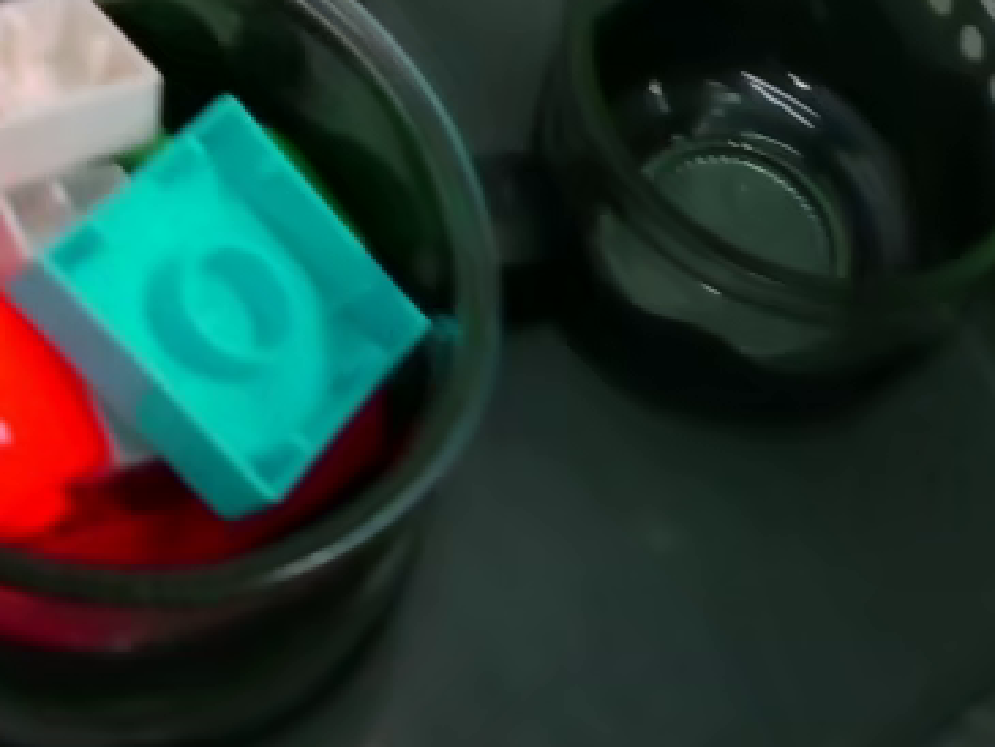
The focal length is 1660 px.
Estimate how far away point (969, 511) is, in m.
0.272
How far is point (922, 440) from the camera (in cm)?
27.6
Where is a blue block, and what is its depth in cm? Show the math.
Position in the image: (224, 312)
Edge pixels: (120, 195), (334, 435)
Size in pixels = √((334 − 120)² + (435 − 195)²) = 322 px
Real size ≈ 3.2 cm
Depth = focal length × real size ÷ size in pixels = 1660 × 3.2 ÷ 322 = 16.5 cm
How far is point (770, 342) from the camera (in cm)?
23.7
